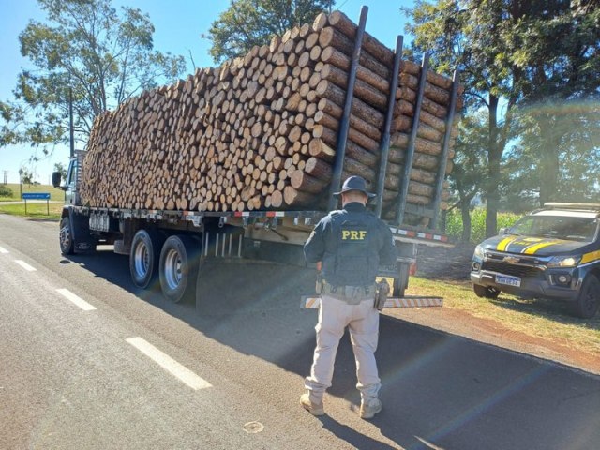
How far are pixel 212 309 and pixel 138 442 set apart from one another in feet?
10.5

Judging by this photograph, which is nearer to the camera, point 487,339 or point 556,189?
point 487,339

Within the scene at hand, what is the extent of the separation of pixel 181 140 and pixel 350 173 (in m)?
3.11

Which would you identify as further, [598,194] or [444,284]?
[598,194]

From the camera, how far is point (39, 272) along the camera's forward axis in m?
8.68

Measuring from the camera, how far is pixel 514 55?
1198 centimetres

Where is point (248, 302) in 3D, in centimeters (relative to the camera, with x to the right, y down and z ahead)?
(-74, 111, 643)

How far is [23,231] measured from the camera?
18109mm

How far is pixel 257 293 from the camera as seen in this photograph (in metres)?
6.54

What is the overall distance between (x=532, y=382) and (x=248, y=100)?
4.32 m

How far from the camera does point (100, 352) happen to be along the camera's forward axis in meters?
4.42

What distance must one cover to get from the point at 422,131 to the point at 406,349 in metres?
2.57

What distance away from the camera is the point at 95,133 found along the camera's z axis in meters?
10.6

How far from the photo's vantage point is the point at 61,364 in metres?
4.09

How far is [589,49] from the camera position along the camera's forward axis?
12.0 m

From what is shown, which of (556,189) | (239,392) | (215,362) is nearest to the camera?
(239,392)

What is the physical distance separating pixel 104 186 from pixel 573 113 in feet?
38.1

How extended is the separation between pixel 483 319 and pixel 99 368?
5.49 metres

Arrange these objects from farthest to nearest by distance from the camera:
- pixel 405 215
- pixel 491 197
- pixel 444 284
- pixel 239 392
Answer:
pixel 491 197 → pixel 444 284 → pixel 405 215 → pixel 239 392

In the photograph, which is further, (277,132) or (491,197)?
(491,197)

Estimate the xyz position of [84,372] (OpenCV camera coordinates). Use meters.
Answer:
(-1.89, 1.30, 3.92)

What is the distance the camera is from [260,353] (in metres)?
4.62

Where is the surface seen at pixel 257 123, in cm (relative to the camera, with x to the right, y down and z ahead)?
(-50, -119, 522)
